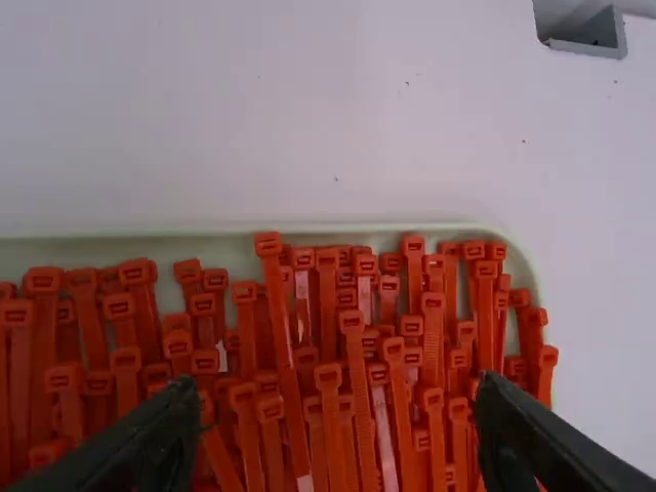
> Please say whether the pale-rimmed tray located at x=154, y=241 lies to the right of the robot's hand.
no
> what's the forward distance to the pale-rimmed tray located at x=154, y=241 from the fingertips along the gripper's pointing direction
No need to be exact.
6 cm
